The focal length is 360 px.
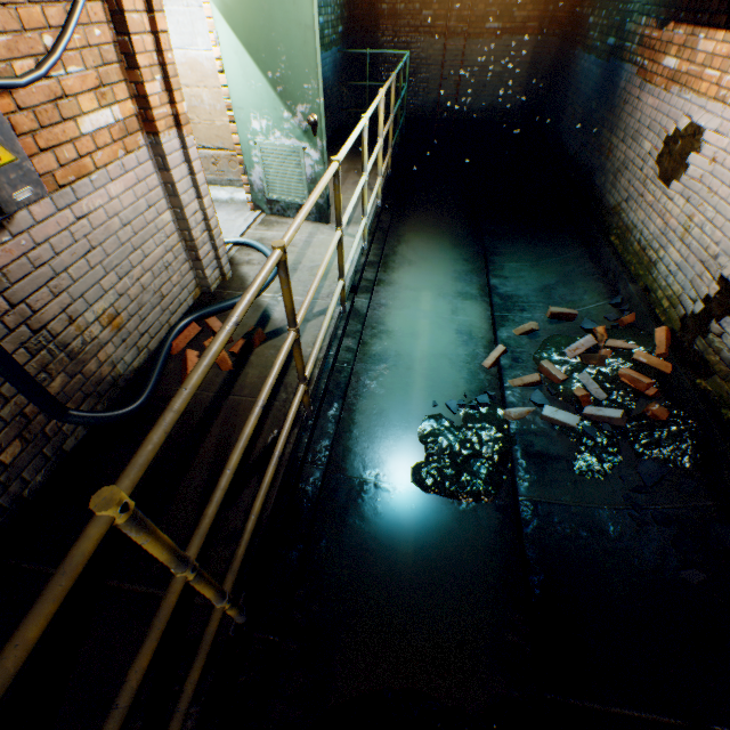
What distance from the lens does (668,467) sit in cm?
294

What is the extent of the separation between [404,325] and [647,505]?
9.96 ft

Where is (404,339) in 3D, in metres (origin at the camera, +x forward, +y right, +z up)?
(4.60, 0.50, 0.32)

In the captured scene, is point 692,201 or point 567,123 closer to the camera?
point 692,201

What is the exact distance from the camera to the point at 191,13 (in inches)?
148

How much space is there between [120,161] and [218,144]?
104 inches

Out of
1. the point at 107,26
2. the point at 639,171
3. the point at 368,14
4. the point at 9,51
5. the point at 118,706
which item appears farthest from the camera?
the point at 368,14

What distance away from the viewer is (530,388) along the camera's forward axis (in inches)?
152

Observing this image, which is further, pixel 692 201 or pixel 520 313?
pixel 520 313

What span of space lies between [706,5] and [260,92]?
175 inches

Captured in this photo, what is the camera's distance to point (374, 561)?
2.82m

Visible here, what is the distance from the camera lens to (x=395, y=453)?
11.4ft

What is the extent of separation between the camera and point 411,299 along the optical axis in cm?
519

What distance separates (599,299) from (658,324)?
0.87m

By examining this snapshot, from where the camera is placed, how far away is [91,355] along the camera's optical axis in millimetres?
2418

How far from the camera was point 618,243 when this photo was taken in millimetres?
4715

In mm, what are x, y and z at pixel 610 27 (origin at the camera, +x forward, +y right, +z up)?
(5676, 3822, 5241)

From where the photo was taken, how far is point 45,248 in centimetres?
202

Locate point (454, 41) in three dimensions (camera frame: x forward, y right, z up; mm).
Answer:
(8352, 2049, 7399)

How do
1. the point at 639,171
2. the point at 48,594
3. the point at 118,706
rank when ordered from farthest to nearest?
the point at 639,171
the point at 118,706
the point at 48,594

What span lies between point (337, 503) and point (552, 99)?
973 centimetres

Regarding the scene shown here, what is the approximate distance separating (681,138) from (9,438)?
5953 millimetres

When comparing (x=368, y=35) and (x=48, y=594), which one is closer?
(x=48, y=594)
